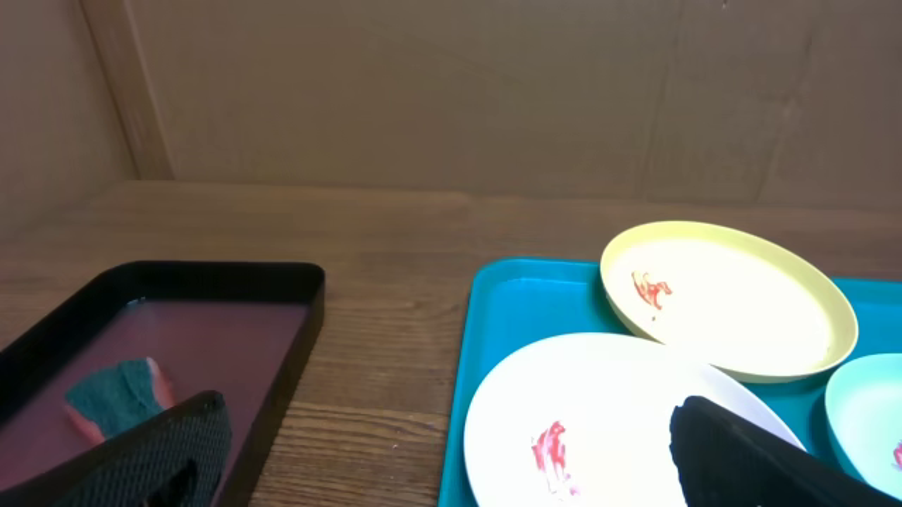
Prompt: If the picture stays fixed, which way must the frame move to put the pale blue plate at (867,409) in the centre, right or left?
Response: right

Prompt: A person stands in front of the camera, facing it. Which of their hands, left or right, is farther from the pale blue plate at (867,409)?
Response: right

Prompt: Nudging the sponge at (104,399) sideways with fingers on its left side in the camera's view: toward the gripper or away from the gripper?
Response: toward the gripper

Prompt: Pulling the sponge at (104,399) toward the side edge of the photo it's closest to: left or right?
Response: left

